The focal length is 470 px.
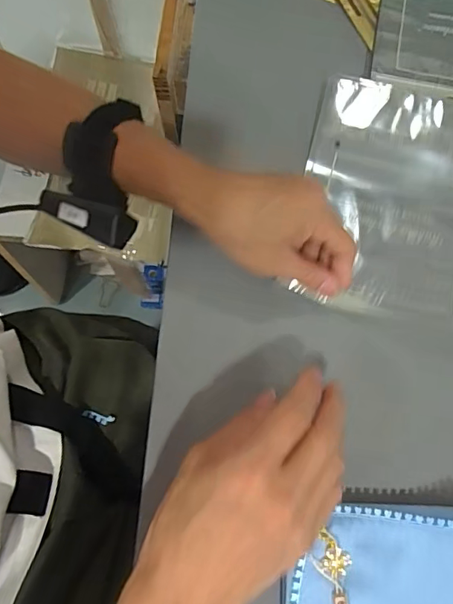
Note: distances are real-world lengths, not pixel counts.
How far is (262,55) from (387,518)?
1.614 feet

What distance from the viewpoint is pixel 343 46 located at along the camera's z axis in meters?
0.497

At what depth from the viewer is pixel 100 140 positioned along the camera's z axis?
338 mm

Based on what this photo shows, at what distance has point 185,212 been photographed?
13.44 inches

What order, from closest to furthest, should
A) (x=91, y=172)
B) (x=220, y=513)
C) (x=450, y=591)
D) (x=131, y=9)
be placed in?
(x=220, y=513), (x=450, y=591), (x=91, y=172), (x=131, y=9)

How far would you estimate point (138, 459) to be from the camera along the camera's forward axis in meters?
0.524

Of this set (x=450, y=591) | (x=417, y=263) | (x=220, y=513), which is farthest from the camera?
(x=417, y=263)

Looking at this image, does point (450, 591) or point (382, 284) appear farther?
point (382, 284)

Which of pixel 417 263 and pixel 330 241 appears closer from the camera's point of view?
pixel 330 241

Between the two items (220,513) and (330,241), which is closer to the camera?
(220,513)

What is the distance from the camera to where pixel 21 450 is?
0.426 metres

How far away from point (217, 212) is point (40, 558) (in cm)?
29.4

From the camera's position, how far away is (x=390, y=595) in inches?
11.74

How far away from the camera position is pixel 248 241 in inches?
13.31

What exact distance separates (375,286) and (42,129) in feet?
0.936

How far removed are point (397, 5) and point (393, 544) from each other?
50.2 cm

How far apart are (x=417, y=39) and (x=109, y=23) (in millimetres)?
524

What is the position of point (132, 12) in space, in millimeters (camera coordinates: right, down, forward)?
(-141, -456, 740)

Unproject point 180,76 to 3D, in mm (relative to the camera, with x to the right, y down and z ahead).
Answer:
(-44, -239, 495)

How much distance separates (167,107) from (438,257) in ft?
1.083

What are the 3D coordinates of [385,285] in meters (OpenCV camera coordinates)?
(0.139, -0.015, 0.393)

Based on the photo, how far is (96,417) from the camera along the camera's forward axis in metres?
0.483

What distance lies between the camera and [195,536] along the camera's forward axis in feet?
0.819
